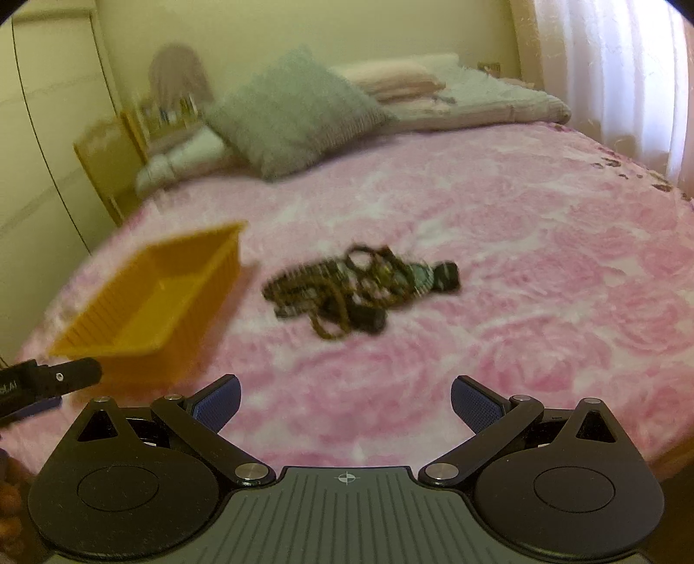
> Is the spot at pixel (615, 376) less than 400 millimeters out from the lens? (Y/N)
Y.
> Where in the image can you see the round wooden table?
I can't see the round wooden table here.
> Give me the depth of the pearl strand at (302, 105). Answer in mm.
I can't find the pearl strand in this picture.
